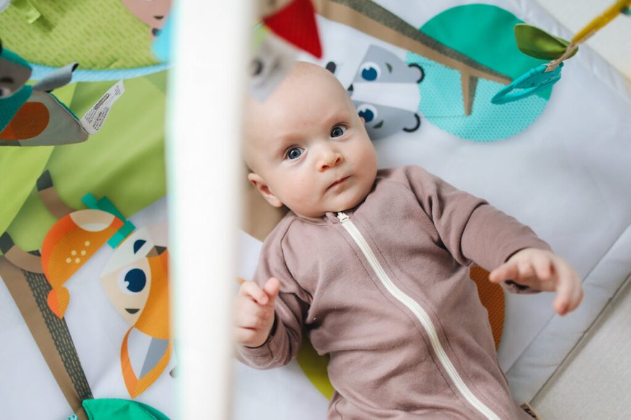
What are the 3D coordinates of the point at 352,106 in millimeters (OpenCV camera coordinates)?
(48, -132, 736)

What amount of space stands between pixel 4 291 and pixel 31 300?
0.12ft

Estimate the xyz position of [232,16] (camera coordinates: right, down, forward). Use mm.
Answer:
(-37, -87, 259)

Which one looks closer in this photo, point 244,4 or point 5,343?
point 244,4

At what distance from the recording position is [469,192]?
833 millimetres

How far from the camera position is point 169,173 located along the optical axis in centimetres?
29

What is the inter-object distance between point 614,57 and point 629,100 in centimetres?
11

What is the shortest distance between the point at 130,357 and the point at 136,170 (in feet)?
0.86

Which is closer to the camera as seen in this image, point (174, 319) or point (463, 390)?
point (174, 319)

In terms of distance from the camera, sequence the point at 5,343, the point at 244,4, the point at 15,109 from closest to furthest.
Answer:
the point at 244,4
the point at 15,109
the point at 5,343

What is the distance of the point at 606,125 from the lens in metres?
0.82

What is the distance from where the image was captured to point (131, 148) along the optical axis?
0.83 metres

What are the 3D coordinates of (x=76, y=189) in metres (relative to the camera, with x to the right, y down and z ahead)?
(-0.33, -0.03, 0.80)

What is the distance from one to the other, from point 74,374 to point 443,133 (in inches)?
24.2

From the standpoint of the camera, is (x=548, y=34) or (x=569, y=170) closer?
(x=548, y=34)

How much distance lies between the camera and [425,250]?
0.70 meters

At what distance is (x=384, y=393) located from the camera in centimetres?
68

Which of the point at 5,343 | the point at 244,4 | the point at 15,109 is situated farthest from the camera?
the point at 5,343

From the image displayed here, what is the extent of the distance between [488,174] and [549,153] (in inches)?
3.6

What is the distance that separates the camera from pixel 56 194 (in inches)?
31.4

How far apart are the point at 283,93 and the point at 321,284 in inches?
9.2

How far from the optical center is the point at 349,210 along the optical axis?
0.74 metres

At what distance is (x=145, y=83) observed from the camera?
2.82ft
